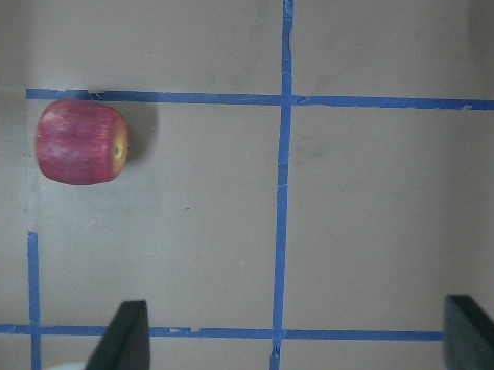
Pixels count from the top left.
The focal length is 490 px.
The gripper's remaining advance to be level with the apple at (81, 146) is twenty-five centimetres.
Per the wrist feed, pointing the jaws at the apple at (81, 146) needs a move up.
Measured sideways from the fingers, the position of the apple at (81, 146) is sixteen centimetres left.
